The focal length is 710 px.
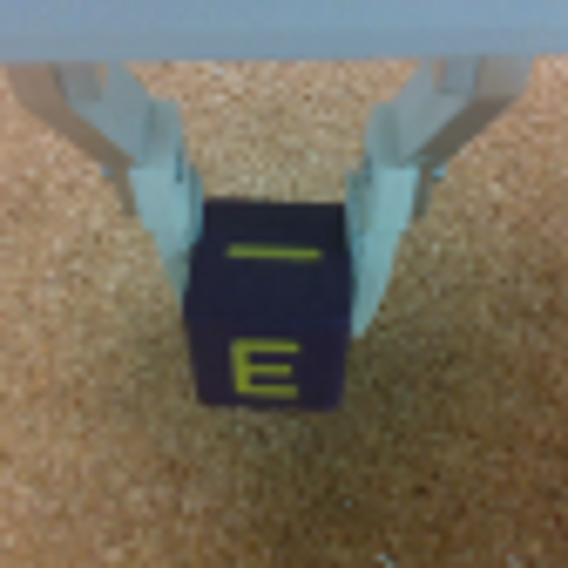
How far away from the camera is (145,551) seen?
19.7 centimetres

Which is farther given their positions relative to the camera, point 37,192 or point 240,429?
point 37,192

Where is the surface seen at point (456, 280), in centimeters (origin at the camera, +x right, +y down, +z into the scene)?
(5.6, -0.1, 23.9)

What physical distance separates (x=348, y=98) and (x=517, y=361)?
124 mm

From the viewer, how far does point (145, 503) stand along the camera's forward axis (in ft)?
0.67

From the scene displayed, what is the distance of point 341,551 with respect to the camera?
7.76 inches

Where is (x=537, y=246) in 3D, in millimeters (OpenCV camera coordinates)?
(85, -13, 245)

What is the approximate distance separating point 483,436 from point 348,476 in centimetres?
4.2

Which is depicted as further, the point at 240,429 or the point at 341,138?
the point at 341,138

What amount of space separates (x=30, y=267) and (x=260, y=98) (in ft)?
0.36

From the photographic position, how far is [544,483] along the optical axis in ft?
0.68

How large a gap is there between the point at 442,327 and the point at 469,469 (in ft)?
0.15

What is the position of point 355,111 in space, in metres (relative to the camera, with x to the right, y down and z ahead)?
(0.025, -0.068, 0.278)

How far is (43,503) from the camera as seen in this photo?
0.669 ft

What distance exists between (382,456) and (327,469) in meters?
0.02

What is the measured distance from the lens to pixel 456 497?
0.669 ft

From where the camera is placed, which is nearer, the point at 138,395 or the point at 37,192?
the point at 138,395

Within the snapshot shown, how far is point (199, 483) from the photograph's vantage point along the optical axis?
206mm

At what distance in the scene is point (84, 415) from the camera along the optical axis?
0.22m

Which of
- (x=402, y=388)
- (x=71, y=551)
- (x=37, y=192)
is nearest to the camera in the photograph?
(x=71, y=551)

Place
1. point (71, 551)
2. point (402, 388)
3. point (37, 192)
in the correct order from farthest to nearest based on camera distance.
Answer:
point (37, 192) → point (402, 388) → point (71, 551)

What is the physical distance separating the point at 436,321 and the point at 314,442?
57 mm

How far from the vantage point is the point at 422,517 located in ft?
0.66
